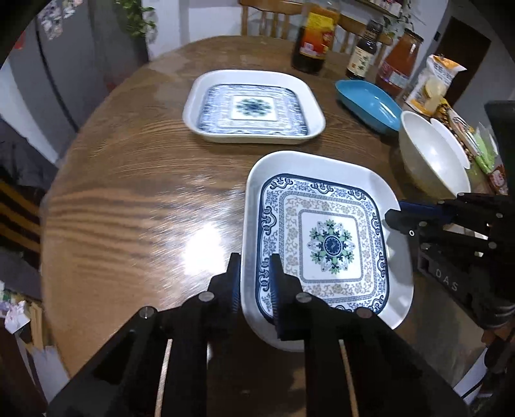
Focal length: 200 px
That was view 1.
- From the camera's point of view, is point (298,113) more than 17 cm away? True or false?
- True.
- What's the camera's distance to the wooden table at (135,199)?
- The camera sees the wooden table at (135,199) at a depth of 15.1 cm.
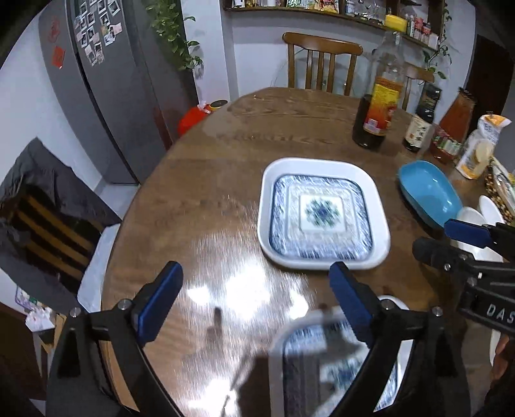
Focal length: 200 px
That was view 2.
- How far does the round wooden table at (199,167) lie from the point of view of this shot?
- The range from the camera to the round wooden table at (199,167) is 28.6 cm.
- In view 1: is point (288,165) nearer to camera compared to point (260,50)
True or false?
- True.
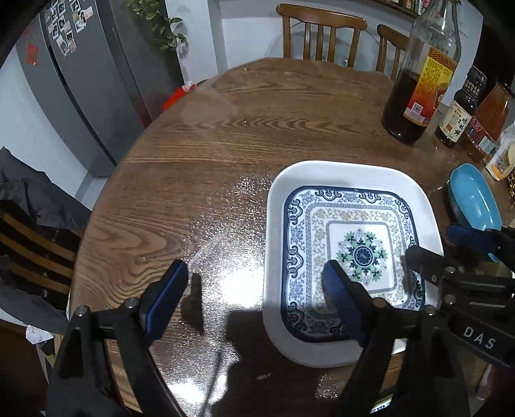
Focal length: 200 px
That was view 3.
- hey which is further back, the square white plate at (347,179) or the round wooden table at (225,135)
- Given the square white plate at (347,179) and the round wooden table at (225,135), the farther one from the lens is the round wooden table.
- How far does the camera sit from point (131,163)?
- From where the picture was taken, point (131,163) is about 19.1 cm away.
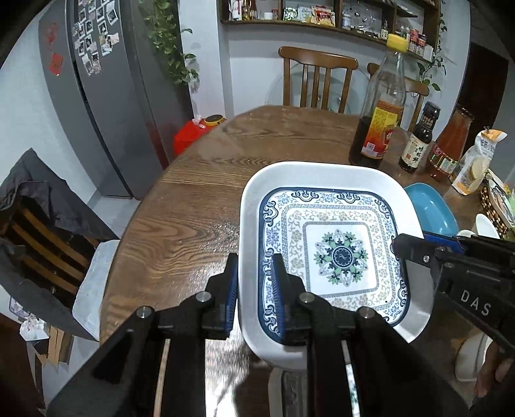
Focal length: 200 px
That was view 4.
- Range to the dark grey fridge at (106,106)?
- The estimated depth of the dark grey fridge at (106,106) from the camera is 69.3 cm.
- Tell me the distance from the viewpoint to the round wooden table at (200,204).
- From the viewpoint of this photo, the round wooden table at (200,204) is 26.9 cm away.
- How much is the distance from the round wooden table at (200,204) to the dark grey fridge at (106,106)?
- distance from the round wooden table at (200,204) to the dark grey fridge at (106,106) is roughly 98.6 cm
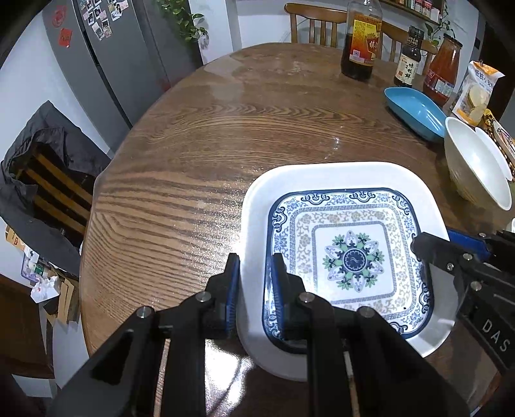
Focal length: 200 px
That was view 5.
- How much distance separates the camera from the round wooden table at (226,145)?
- The range from the camera to the round wooden table at (226,145) is 20.2 cm.
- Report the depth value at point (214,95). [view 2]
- The depth of point (214,95) is 112.9 cm.
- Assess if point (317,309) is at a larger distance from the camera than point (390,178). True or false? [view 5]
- False.
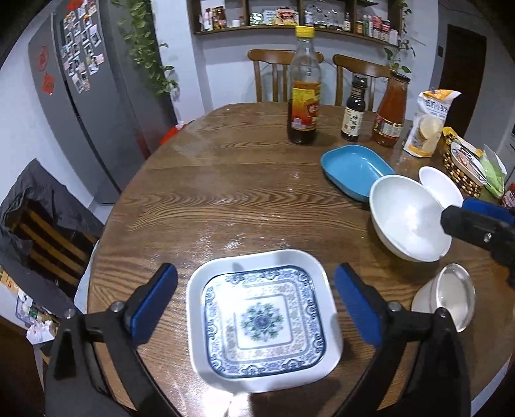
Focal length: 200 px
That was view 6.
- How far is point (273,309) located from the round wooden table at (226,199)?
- distance from point (273,309) to the round wooden table at (226,199) is roughly 17.9 cm
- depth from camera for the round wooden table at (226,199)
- The camera depth at the round wooden table at (226,199) is 30.4 cm.
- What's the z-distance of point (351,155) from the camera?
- Seen from the camera, point (351,155) lies at a depth of 34.0 cm.
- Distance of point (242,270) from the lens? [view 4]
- The camera is separated from point (242,270) by 11.0 cm.
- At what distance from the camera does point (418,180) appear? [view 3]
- From the lens, point (418,180) is about 16.7 cm away.
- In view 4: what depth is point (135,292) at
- The distance between the lens and point (135,292) is 18.8 cm.
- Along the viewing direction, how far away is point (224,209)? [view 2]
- The depth of point (224,209) is 23.9 cm.
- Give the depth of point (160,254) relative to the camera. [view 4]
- From where the picture was taken, point (160,254) is about 22.1 cm away.
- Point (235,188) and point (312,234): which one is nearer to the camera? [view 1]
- Out of point (235,188) and point (312,234), closest to the camera is point (312,234).
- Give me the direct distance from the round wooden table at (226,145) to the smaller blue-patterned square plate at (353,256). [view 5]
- The 3D distance between the round wooden table at (226,145) and the smaller blue-patterned square plate at (353,256) comes to 16.4 cm.
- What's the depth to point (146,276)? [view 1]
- The camera is separated from point (146,276) by 12.5 cm.
